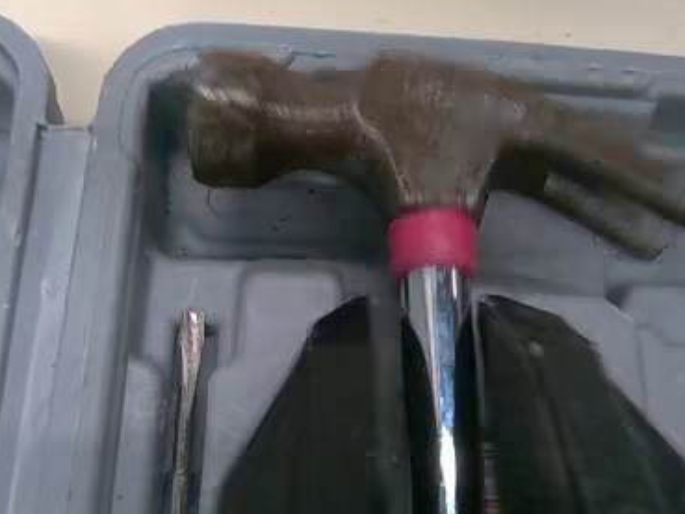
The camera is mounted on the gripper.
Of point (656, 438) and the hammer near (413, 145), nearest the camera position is point (656, 438).
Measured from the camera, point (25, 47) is 116 mm away.
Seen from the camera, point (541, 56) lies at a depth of 121 mm.
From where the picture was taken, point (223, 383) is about 109 mm away.
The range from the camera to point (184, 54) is 118 mm.
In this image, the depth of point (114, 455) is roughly 104 mm.
